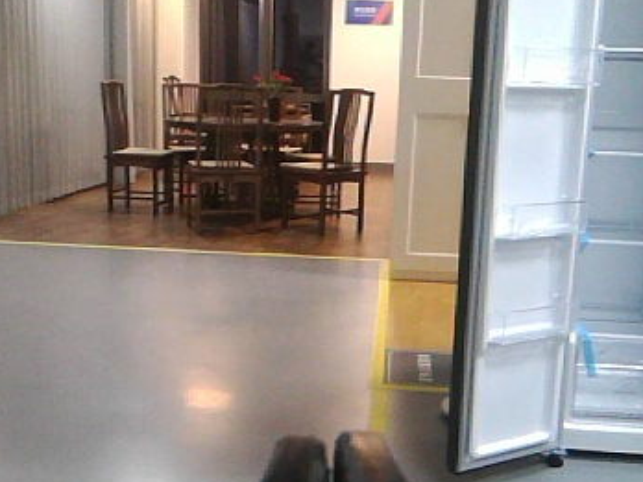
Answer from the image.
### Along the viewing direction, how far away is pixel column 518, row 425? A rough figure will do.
approx. 2.4 m

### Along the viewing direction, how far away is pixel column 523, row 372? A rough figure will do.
approx. 2.4 m

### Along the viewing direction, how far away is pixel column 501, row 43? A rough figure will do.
approx. 2.1 m

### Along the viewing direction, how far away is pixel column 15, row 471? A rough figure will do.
approx. 2.4 m

